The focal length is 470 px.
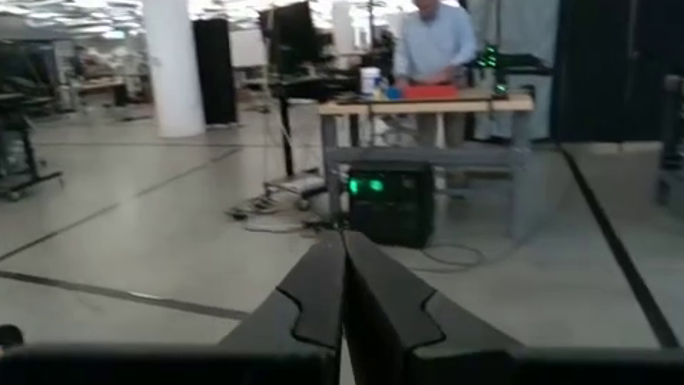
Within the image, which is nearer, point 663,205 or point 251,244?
point 251,244

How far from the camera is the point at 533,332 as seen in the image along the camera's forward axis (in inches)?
82.95

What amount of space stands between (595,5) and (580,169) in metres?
1.41

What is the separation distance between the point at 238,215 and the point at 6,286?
5.132 feet

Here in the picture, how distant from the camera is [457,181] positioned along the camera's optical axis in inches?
159.84

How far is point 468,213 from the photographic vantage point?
135.44 inches

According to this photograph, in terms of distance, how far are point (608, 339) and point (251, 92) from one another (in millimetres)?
5569

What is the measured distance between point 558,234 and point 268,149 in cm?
324.7

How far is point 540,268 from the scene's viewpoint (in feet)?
8.70

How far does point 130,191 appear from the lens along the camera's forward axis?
13.762ft

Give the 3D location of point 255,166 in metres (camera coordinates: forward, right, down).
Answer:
(4.837, -0.917, -0.273)

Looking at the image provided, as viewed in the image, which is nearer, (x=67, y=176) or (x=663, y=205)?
(x=663, y=205)

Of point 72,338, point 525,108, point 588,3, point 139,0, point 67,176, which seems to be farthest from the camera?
point 139,0

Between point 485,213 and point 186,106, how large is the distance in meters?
4.00

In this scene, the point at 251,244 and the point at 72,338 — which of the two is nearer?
the point at 72,338

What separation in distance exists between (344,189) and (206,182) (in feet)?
5.46

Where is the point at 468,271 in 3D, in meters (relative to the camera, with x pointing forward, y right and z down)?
(2.657, 0.687, 0.429)

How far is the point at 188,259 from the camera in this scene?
283.7cm

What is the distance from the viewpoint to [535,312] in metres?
2.25

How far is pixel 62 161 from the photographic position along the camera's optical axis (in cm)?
528.0

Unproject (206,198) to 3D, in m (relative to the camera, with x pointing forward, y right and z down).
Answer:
(3.940, -1.172, 0.048)

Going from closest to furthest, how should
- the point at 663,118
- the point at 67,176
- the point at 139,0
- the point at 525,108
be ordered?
the point at 525,108 → the point at 663,118 → the point at 67,176 → the point at 139,0

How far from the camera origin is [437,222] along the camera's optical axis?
331.3 cm
